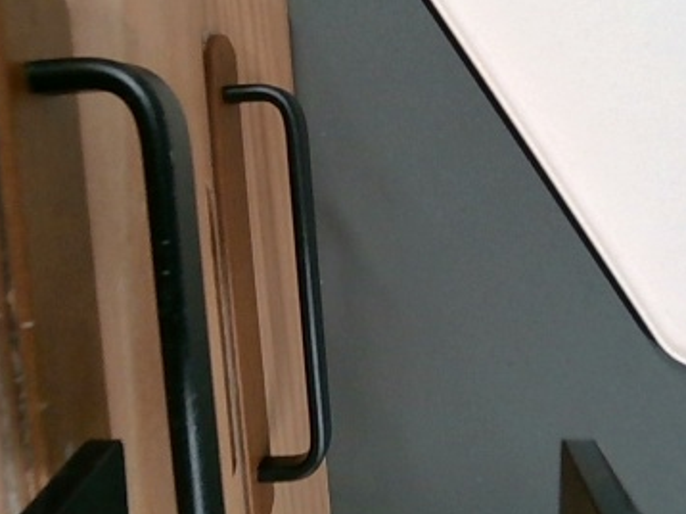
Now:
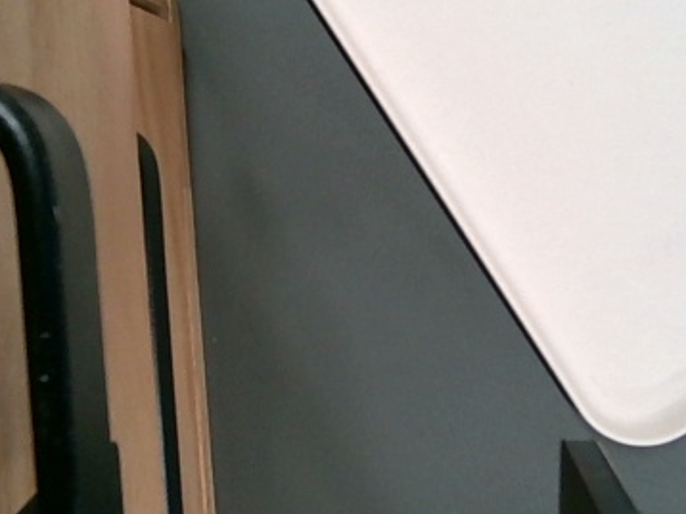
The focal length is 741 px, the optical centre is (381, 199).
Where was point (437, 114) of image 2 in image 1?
[525, 74]
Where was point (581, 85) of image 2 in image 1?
[657, 46]
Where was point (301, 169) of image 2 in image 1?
[400, 127]
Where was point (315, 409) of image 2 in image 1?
[414, 343]
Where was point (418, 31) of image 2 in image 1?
out of view
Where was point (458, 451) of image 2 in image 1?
[544, 379]
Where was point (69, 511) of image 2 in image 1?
on the gripper
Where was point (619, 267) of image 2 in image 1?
out of view
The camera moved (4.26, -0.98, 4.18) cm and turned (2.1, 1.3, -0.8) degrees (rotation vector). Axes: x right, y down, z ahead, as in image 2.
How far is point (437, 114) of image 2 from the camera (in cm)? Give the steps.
Same point in image 1: (525, 74)
Lens distortion: small
With the camera's turn undone = (525, 74) rotated by (-2.1, -1.3, 0.8) degrees = (508, 104)
Shift in x = 508 − 437 = 71 px
Pixels from centre = 508 − 381 = 127 px
Depth = (focal length × move right − pixels from centre × move ahead) / shift = (741 × 4.26 − 127 × 4.18) / 71 = (3156.66 − 530.86) / 71 = 2625.8 / 71 = 37.0 cm
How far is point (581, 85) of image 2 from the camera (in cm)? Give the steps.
Same point in image 1: (657, 46)
Lens distortion: small
With the camera's turn undone = (657, 46) rotated by (-2.1, -1.3, 0.8) degrees = (638, 79)
Shift in x = 638 − 581 = 57 px
Pixels from centre = 638 − 381 = 257 px
Depth = (focal length × move right − pixels from centre × move ahead) / shift = (741 × 4.26 − 257 × 4.18) / 57 = (3156.66 − 1074.26) / 57 = 2082.4 / 57 = 36.5 cm
